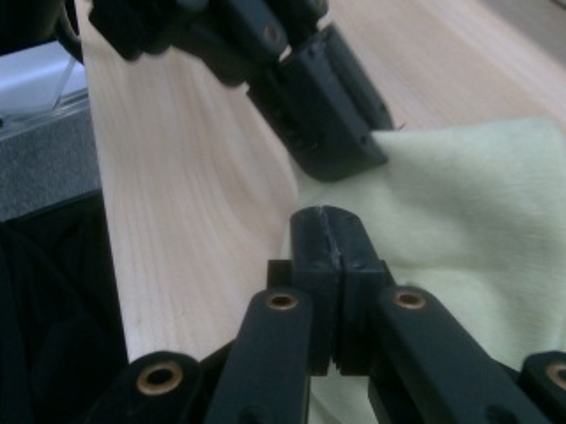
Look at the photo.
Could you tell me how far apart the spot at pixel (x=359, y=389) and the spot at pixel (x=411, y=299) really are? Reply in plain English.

I'd say 3.5 cm.

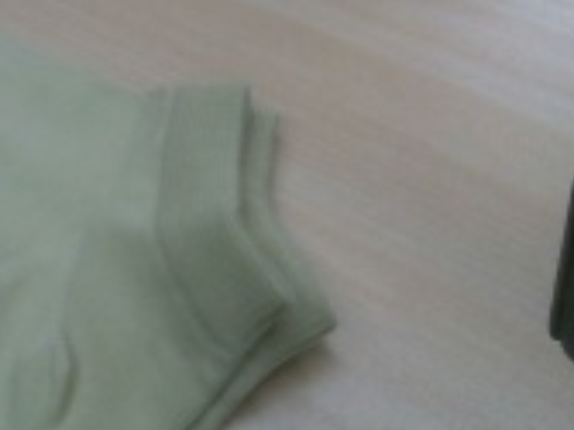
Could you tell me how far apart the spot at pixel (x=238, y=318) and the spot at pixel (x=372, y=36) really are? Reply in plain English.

I'd say 9.9 cm.

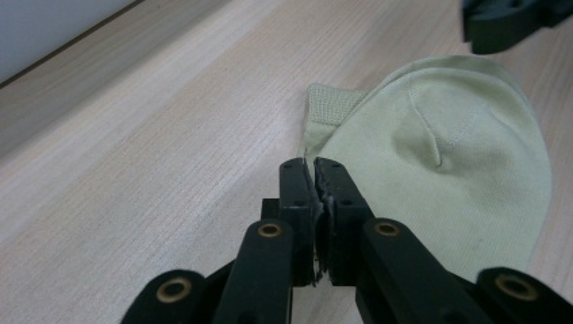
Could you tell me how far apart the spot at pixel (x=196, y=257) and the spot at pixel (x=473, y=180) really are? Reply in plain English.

I'd say 10.8 cm.

